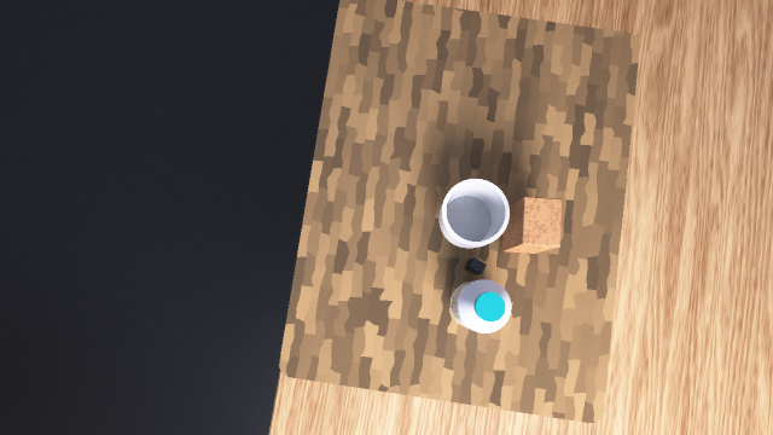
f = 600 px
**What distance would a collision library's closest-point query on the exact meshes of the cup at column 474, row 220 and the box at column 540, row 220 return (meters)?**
0.008

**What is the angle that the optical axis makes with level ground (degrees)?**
83

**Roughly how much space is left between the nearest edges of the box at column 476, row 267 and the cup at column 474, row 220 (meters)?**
0.012

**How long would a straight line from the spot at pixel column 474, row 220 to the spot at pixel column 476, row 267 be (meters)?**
0.078

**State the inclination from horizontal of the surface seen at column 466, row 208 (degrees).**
0

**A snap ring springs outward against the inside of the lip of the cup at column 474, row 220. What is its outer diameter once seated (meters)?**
0.066

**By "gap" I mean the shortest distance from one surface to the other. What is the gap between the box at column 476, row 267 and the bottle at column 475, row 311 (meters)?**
0.007

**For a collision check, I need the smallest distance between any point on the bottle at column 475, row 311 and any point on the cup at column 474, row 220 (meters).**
0.037

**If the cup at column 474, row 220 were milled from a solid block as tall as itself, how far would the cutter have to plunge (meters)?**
0.072

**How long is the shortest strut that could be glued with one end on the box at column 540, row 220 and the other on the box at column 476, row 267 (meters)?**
0.033

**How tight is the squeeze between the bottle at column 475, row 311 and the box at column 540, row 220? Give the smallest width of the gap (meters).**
0.045

